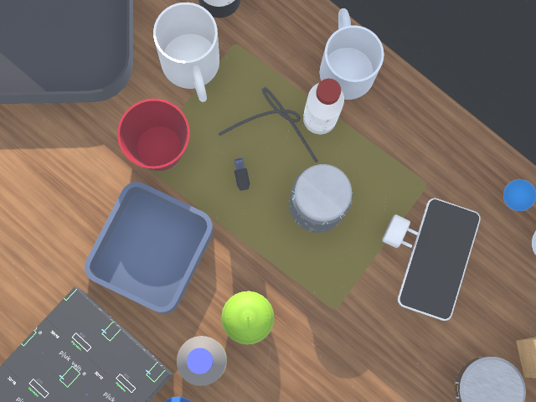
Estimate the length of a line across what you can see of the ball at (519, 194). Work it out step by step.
Physical size ≈ 4.1 cm
Opposite edges: (519, 179), (519, 210)
Size in pixels = 210 − 179 = 31 px
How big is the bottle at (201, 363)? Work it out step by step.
Physical size ≈ 5.8 cm
Opposite edges: (201, 336), (201, 385)
Size in pixels = 385 − 336 = 49 px
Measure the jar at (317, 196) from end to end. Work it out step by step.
Physical size ≈ 7.5 cm
Opposite edges: (293, 184), (347, 211)
Size in pixels = √((347 − 293)² + (211 − 184)²) = 60 px
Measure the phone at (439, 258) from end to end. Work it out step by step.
Physical size ≈ 15.3 cm
Opposite edges: (422, 313), (456, 205)
Size in pixels = √((456 − 422)² + (313 − 205)²) = 113 px
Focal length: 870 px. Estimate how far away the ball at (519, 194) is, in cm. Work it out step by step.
Depth = focal length × physical size ÷ size in pixels = 870 × 4.1 ÷ 31 = 115.1 cm
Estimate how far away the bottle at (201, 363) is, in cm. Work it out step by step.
Depth = focal length × physical size ÷ size in pixels = 870 × 5.8 ÷ 49 = 103.0 cm
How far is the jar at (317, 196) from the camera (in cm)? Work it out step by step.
Depth = focal length × physical size ÷ size in pixels = 870 × 7.5 ÷ 60 = 108.8 cm
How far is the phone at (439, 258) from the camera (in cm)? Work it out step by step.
Depth = focal length × physical size ÷ size in pixels = 870 × 15.3 ÷ 113 = 117.8 cm
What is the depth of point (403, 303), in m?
1.15
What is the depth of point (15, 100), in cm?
117.6
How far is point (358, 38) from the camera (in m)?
1.18
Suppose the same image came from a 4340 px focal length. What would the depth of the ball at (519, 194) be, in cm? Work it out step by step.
Depth = focal length × physical size ÷ size in pixels = 4340 × 4.1 ÷ 31 = 574.0 cm
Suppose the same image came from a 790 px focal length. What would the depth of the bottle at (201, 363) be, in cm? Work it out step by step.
Depth = focal length × physical size ÷ size in pixels = 790 × 5.8 ÷ 49 = 93.5 cm
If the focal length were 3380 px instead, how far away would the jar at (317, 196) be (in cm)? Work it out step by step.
Depth = focal length × physical size ÷ size in pixels = 3380 × 7.5 ÷ 60 = 422.5 cm
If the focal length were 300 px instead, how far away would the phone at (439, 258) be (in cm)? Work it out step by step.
Depth = focal length × physical size ÷ size in pixels = 300 × 15.3 ÷ 113 = 40.6 cm
